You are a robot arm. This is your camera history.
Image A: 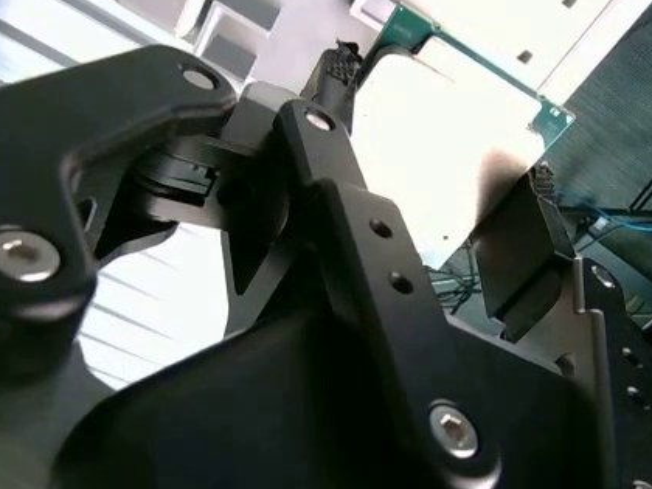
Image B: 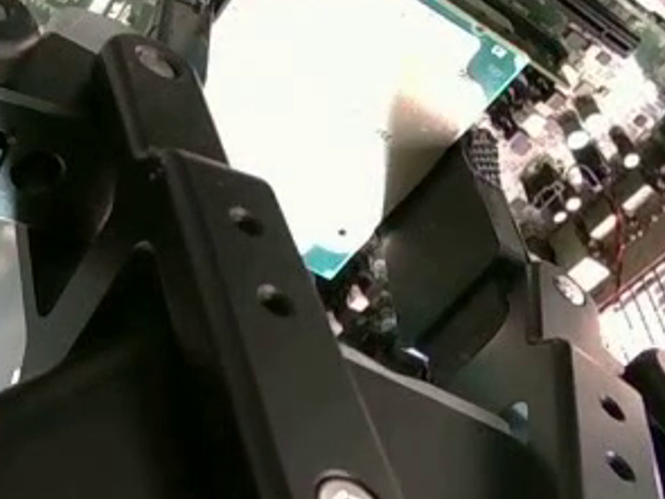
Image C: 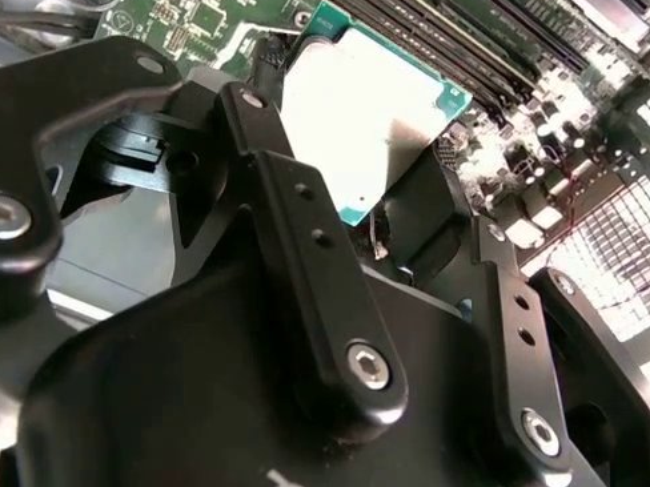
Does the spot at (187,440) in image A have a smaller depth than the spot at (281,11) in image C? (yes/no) Yes
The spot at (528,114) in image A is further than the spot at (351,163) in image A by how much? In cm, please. 3.6
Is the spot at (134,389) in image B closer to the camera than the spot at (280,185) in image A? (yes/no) Yes
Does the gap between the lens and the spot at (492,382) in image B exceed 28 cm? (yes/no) No
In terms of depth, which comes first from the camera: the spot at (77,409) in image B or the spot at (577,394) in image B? spot at (77,409) in image B
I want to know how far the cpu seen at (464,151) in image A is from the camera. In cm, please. 14.7
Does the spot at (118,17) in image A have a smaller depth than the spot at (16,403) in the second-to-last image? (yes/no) No
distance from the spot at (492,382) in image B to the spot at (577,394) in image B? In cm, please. 1.8
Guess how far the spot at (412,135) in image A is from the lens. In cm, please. 14.4
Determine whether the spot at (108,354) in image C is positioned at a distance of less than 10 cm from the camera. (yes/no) Yes
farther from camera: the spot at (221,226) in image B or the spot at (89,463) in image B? spot at (221,226) in image B
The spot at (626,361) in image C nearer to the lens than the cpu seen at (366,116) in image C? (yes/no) Yes
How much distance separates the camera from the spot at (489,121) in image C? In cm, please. 33.4
